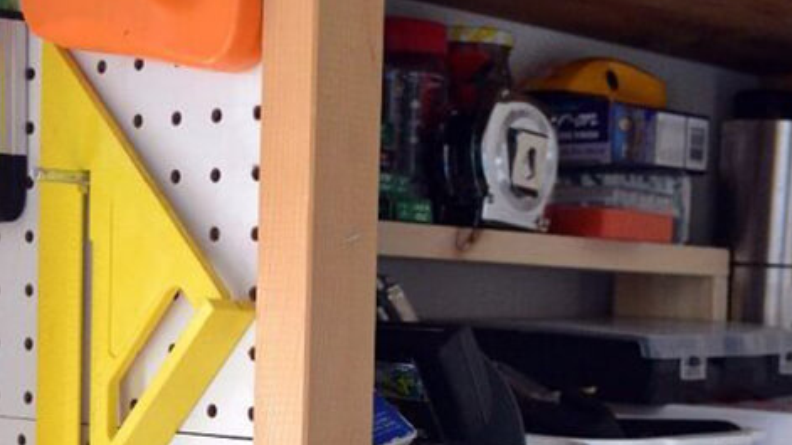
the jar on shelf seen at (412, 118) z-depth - 1.58 metres
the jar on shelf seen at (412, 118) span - 0.12 metres
